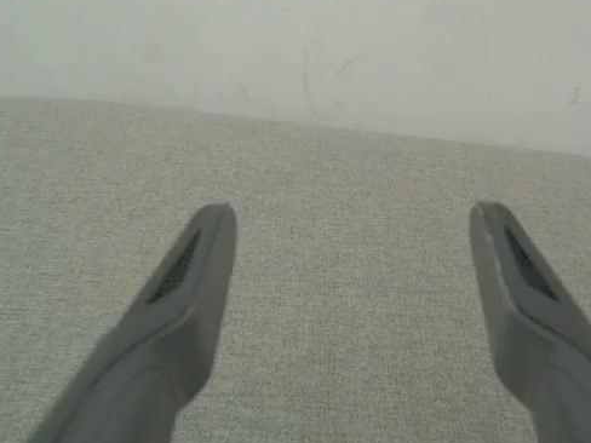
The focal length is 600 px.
**Question:** What depth would a depth sensor at the camera report for the surface at (133,210)? Use a full sentence.
**Answer:** The camera's distance to the surface at (133,210) comes out to 31.8 centimetres.

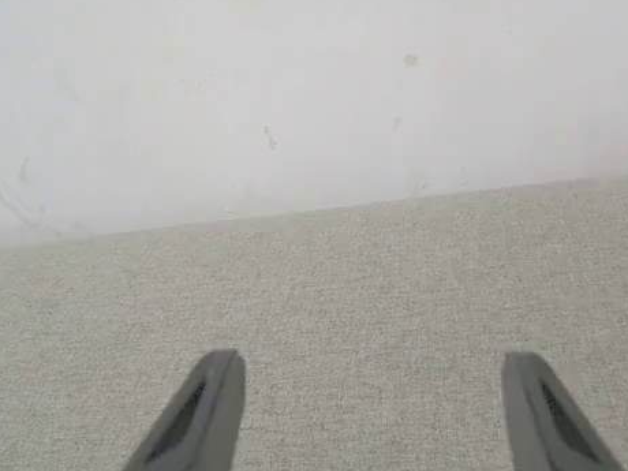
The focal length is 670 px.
**Question:** What depth would a depth sensor at the camera report for the surface at (619,355)? Use a full sentence.
**Answer:** The camera's distance to the surface at (619,355) comes out to 26.8 centimetres.

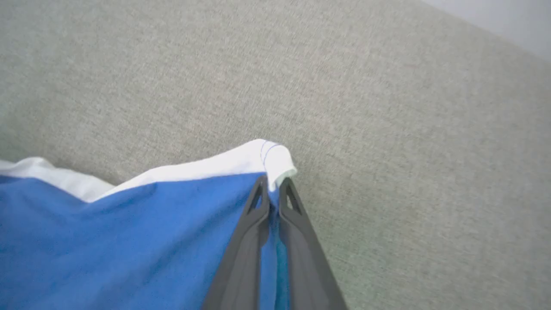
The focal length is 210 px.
**Question:** What depth would a depth sensor at the camera report for the surface at (281,50)? Use a full sentence.
**Answer:** The camera's distance to the surface at (281,50) comes out to 16.8 centimetres.

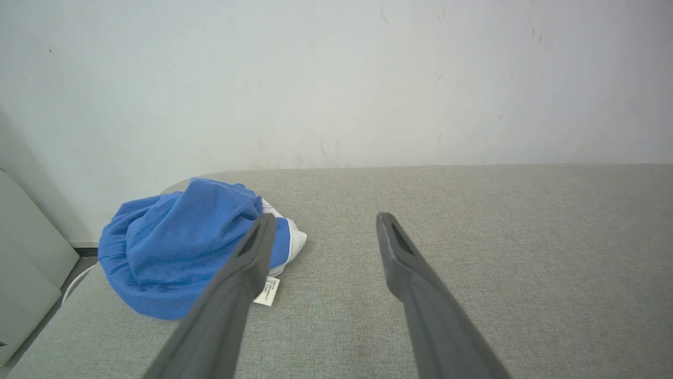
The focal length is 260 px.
**Question:** What depth would a depth sensor at the camera report for the surface at (444,309)? Use a full sentence.
**Answer:** The camera's distance to the surface at (444,309) comes out to 6.2 centimetres.

